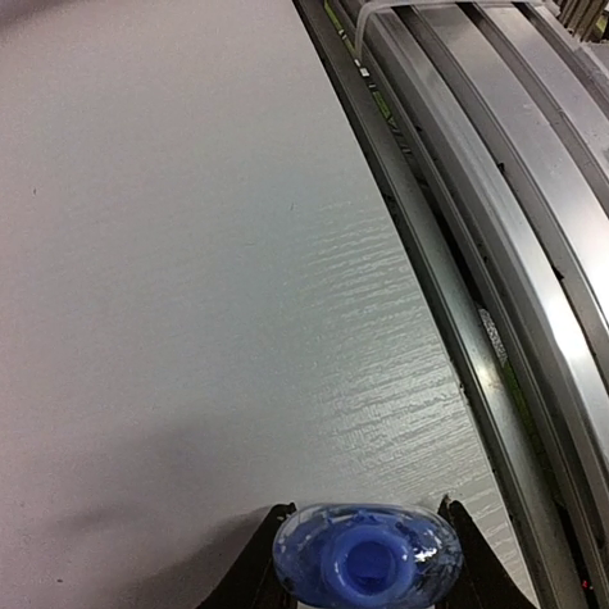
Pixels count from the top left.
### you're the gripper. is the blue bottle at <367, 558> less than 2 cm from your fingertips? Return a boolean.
False

